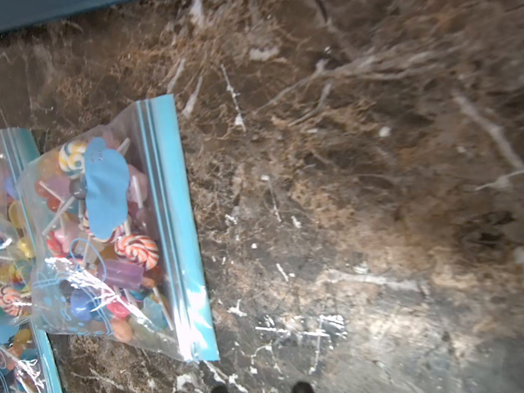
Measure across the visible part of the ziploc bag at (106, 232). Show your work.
Real size ~ 13.9 cm
Edges: (89, 130), (126, 343)
Size in pixels = sqrt((126 - 89)**2 + (343 - 130)**2) = 216 px
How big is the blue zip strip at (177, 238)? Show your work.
Real size ~ 15.8 cm
Edges: (153, 98), (199, 359)
Size in pixels = sqrt((199 - 153)**2 + (359 - 98)**2) = 265 px
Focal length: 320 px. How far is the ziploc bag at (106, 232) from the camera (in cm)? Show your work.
Depth = focal length * real size / size in pixels = 320 * 13.9 / 216 = 20.6 cm
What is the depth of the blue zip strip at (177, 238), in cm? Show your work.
Depth = focal length * real size / size in pixels = 320 * 15.8 / 265 = 19.1 cm
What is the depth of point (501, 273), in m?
0.122
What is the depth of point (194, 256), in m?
0.196
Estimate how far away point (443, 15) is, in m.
0.117
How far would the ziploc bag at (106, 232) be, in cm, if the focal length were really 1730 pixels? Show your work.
Depth = focal length * real size / size in pixels = 1730 * 13.9 / 216 = 111.3 cm
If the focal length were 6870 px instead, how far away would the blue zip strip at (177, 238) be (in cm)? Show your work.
Depth = focal length * real size / size in pixels = 6870 * 15.8 / 265 = 409.6 cm
